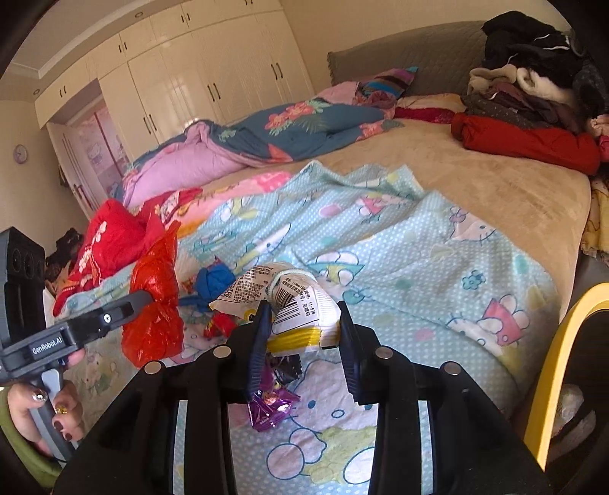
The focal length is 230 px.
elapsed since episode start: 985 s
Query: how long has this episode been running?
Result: It's been running for 985 seconds.
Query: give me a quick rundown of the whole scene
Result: It's a messy bedroom with a big bed covered in bedding, including a light blue cartoon-print sheet, and a pile of folded clothes on the right. Pale wardrobes line the back wall. A black gripper holds a crumpled packet in front, and a second hand-held gripper is on the left.
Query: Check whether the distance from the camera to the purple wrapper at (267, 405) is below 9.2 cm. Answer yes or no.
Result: no
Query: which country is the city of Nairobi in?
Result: Kenya
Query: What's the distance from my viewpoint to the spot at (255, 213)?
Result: 42.3 cm
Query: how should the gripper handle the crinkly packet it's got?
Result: Hold it with a light, steady squeeze so the thin wrapper doesn't tear or slip.
